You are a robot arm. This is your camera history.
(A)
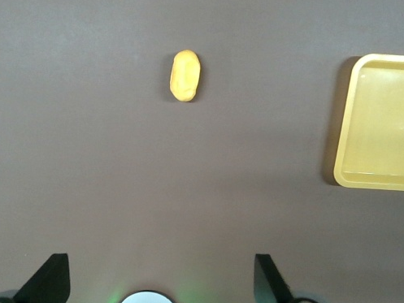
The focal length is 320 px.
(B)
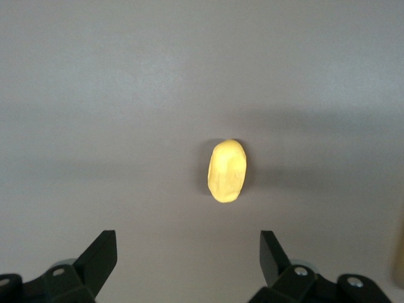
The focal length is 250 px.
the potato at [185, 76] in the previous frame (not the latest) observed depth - 562 mm
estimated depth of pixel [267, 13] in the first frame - 602 mm
